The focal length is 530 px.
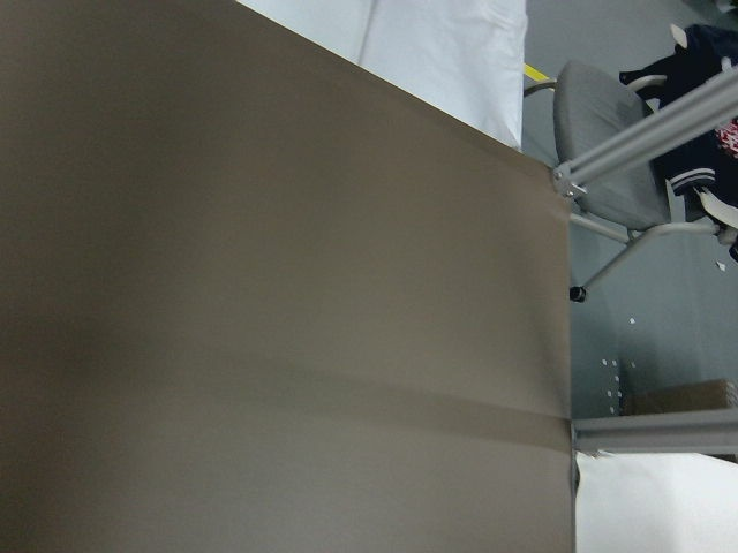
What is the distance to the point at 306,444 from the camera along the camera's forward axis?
0.41 m

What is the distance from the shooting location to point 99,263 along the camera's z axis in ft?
1.23

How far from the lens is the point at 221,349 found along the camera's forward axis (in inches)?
15.68

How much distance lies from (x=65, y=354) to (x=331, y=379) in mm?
192

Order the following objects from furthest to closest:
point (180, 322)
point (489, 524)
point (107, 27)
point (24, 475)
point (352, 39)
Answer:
point (352, 39), point (489, 524), point (107, 27), point (180, 322), point (24, 475)

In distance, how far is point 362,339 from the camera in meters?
0.46

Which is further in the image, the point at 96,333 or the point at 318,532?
the point at 318,532

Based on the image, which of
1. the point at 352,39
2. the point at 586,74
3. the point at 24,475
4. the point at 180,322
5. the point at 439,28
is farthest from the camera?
the point at 586,74

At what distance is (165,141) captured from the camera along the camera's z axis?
0.43 metres

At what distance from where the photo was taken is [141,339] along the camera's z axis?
373 millimetres

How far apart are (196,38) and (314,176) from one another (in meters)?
0.16

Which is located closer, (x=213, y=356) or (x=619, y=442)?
(x=213, y=356)

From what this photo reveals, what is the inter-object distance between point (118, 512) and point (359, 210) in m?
0.31

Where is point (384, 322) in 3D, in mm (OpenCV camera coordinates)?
(13, 42, 477)

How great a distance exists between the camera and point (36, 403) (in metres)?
0.33

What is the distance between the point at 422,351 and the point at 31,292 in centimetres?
30.9

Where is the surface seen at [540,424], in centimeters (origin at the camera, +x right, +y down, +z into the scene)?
(17.0, 15.0, 53.3)

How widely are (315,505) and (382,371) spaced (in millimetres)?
120

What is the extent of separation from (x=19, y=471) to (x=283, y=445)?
0.17m

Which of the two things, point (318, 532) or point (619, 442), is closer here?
point (318, 532)

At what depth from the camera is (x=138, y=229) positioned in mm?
395

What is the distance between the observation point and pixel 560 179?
0.65 meters

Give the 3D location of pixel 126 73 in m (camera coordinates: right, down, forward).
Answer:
(-0.196, -0.162, 0.427)
